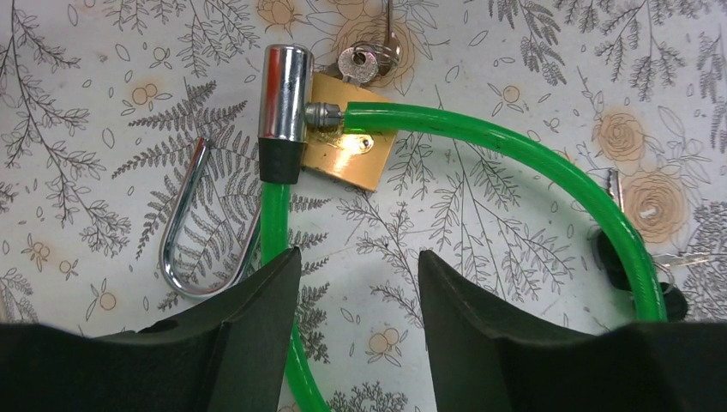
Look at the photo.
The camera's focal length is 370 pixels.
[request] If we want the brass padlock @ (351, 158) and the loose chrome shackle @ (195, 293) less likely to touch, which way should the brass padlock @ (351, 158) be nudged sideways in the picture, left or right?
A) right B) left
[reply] A
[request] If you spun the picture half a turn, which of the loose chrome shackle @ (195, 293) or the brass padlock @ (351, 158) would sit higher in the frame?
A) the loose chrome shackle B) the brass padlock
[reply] A
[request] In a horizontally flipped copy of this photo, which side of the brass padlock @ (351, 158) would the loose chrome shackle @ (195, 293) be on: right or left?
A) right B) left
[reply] A
